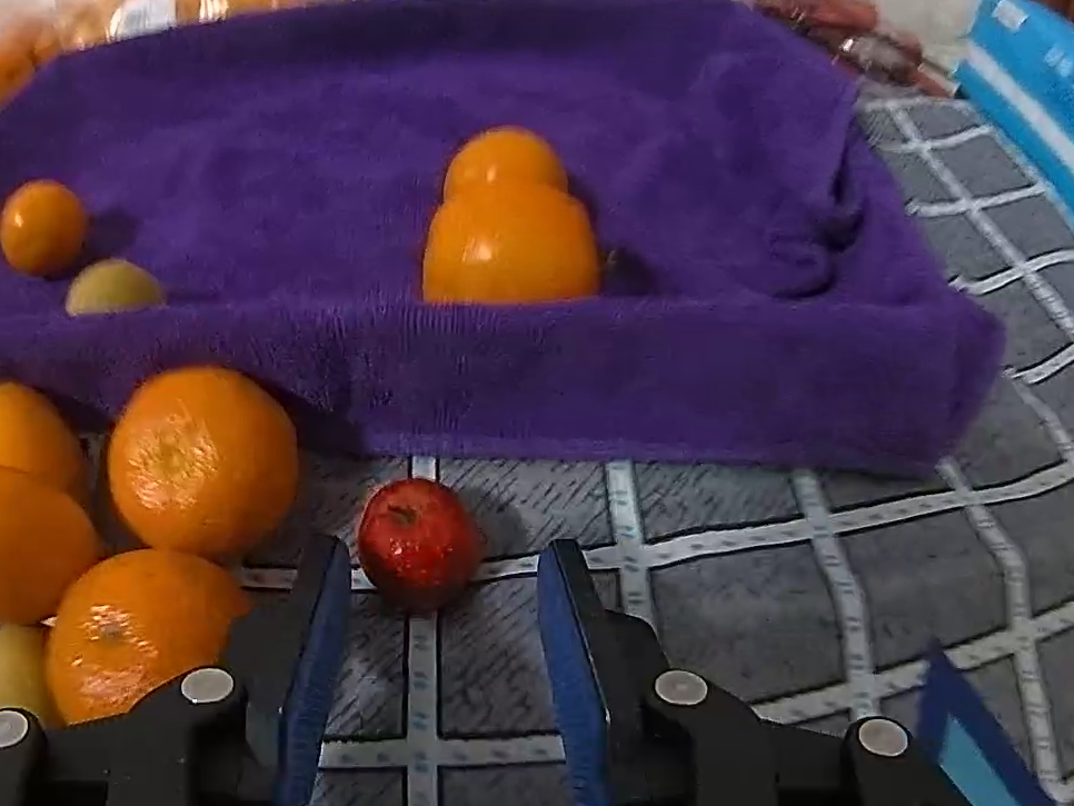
Tell me the width of the small red apple in the real world. Answer: Roughly 2.1 cm.
